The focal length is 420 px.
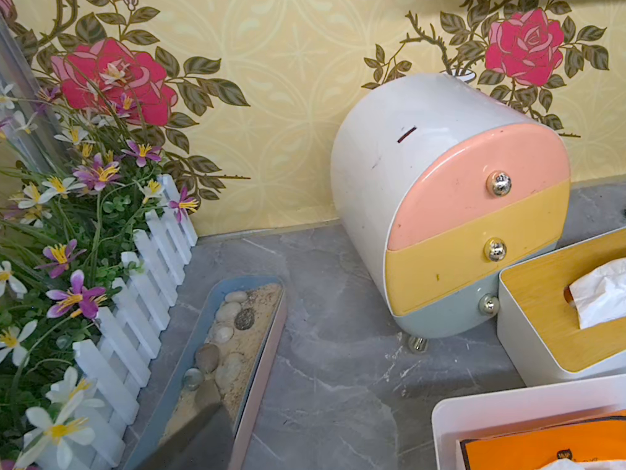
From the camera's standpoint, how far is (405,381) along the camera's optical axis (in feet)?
1.53

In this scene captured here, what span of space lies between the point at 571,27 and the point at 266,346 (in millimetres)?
578

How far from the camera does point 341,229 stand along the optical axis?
2.202 ft

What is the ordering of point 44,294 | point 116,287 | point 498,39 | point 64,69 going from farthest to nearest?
1. point 64,69
2. point 498,39
3. point 116,287
4. point 44,294

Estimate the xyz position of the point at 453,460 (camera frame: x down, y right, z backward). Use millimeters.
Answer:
(186, 126, -366)

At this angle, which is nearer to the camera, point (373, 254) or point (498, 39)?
point (373, 254)

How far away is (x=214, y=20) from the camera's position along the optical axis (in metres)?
0.54

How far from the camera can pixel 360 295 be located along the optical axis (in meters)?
0.57

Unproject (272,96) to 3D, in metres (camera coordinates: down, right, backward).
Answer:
(-0.181, -0.051, -0.596)

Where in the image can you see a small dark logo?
(563, 454)

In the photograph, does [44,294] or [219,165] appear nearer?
[44,294]

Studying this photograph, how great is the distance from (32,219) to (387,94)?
357 mm

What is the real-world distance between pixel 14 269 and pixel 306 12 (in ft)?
1.25

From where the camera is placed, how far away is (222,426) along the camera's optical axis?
0.11 m

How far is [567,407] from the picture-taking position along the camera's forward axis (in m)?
0.33

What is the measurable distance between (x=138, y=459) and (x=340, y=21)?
0.48 meters

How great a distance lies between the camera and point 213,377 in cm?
49.2

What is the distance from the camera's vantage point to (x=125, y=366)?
51.7cm
